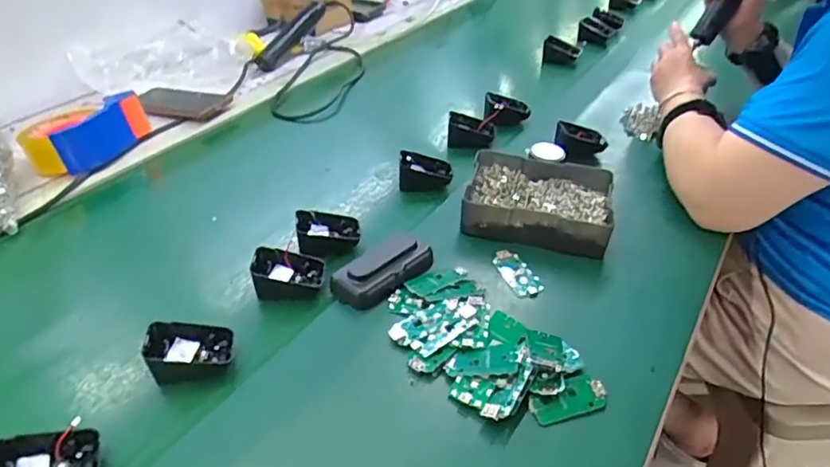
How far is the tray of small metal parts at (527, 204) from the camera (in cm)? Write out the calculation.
Endpoints: (463, 194), (614, 222)
True span: about 17.4 cm
Apparent span = sqrt((614 - 463)^2 + (222 - 194)^2) = 154 px
Focal length: about 570 px
Depth = focal length * true span / apparent span = 570 * 17.4 / 154 = 64.4 cm
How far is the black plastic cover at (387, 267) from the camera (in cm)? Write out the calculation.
Endpoints: (338, 300), (424, 242)
True span: about 10.2 cm
Apparent span = sqrt((424 - 338)^2 + (300 - 242)^2) = 104 px
Depth = focal length * true span / apparent span = 570 * 10.2 / 104 = 55.9 cm
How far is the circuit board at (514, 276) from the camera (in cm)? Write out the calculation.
Endpoints: (496, 251), (536, 296)
True span: about 6.1 cm
Apparent span = sqrt((536 - 496)^2 + (296 - 251)^2) = 60 px
Depth = focal length * true span / apparent span = 570 * 6.1 / 60 = 58.0 cm
